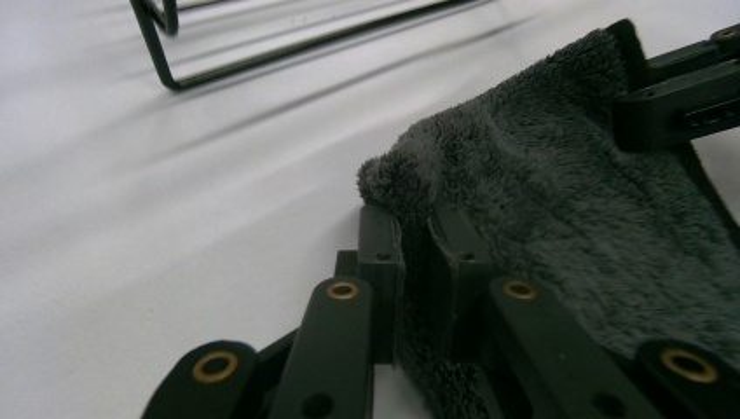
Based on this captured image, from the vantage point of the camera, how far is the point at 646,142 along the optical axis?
0.443 feet

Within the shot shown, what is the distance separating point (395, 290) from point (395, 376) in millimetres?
34

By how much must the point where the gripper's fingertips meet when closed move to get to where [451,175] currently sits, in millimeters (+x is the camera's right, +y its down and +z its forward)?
(14, -17, 3)

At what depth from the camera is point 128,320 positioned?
105mm

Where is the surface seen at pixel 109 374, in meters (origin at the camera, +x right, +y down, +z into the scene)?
(-0.068, 0.044, 0.098)

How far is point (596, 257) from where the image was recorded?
0.129 meters

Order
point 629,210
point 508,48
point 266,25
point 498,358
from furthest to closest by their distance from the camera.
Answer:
point 508,48, point 266,25, point 629,210, point 498,358

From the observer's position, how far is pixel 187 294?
0.112 m

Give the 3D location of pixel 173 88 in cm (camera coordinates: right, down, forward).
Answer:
(-7.3, -4.5, 14.1)

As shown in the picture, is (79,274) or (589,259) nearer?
(79,274)

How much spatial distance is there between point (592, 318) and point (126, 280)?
140mm

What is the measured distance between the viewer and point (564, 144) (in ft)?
0.469

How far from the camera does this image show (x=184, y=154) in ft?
0.435

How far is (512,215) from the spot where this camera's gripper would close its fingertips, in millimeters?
40

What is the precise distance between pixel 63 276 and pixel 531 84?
0.534 feet

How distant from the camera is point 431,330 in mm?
88

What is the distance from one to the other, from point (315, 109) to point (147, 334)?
10.0 cm

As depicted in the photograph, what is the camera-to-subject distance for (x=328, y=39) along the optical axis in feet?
0.582

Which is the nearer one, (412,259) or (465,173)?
(412,259)

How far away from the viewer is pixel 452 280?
0.243 feet

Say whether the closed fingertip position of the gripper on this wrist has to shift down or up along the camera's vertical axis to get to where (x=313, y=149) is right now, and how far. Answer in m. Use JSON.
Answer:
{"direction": "up", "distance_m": 0.030}

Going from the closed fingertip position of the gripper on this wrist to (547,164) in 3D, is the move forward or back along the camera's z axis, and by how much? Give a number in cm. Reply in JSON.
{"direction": "forward", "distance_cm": 2.7}

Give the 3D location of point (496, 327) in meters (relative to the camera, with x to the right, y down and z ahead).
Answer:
(0.022, 0.020, 0.065)

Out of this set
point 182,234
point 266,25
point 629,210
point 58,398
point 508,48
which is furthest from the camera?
point 508,48

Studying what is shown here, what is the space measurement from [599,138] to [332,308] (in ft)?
0.434

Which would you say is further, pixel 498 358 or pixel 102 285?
pixel 102 285
